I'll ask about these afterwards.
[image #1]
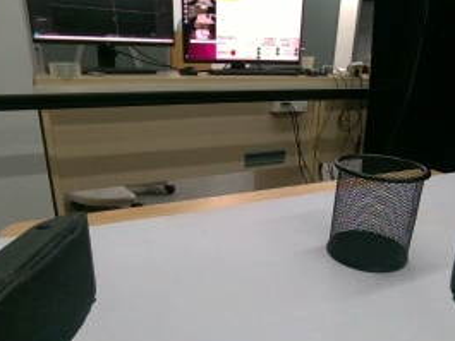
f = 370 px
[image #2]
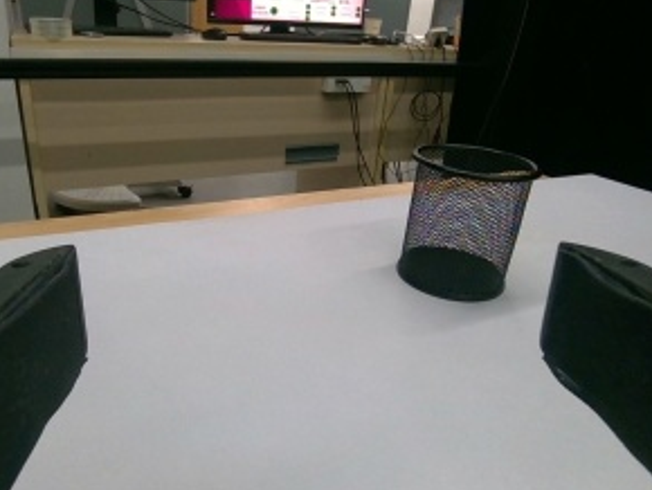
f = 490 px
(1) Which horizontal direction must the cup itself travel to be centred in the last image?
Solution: left
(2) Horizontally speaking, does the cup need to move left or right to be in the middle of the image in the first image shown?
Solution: left
